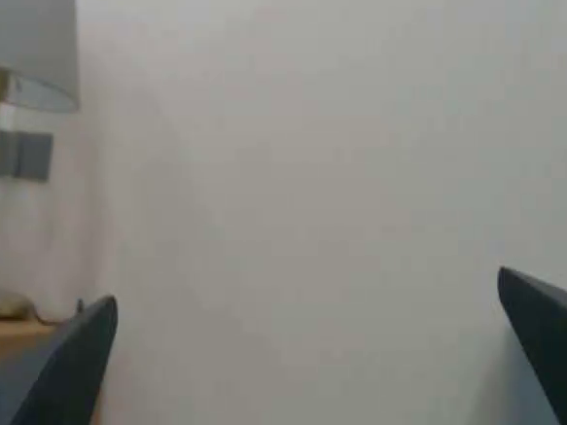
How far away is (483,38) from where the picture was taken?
36.87 inches

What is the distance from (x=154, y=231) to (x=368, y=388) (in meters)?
0.53

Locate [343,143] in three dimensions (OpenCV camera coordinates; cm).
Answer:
(12.2, -10.4, 98.3)

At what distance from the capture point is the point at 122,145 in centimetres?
111.4

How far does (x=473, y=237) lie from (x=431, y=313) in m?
0.13

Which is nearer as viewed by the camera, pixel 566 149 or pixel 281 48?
pixel 566 149

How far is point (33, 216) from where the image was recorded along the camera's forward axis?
1153mm

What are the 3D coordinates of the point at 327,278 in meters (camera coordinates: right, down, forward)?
(0.088, 0.100, 0.961)

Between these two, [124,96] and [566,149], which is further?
[124,96]

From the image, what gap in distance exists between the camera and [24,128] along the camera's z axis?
3.893 ft

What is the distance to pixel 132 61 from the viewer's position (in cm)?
113.2

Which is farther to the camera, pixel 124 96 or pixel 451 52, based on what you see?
pixel 124 96

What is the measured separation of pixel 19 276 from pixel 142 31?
1.761ft

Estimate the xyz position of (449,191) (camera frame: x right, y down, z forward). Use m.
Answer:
(0.317, -0.030, 0.922)

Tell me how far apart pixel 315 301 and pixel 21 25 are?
679 millimetres

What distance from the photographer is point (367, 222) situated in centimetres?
95.5

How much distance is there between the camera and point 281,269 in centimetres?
98.7

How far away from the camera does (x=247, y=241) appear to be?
1012 mm

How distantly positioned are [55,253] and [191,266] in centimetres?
35.5

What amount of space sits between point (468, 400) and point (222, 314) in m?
0.50

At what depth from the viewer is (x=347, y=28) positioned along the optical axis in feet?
3.31
